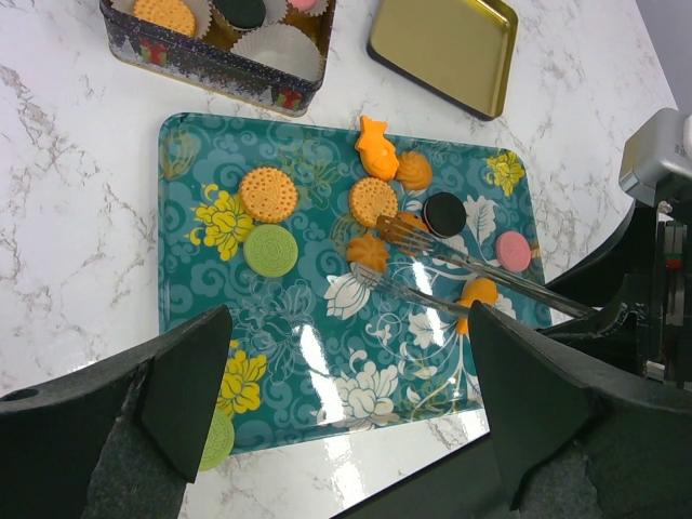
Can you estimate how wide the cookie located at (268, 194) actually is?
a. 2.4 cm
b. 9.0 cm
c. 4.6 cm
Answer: c
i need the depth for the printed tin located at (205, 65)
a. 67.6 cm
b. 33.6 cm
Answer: b
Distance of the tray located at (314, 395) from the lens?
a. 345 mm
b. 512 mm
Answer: a
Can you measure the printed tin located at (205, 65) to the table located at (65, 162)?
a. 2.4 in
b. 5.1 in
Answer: b
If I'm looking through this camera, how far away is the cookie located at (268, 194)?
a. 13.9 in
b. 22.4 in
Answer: a
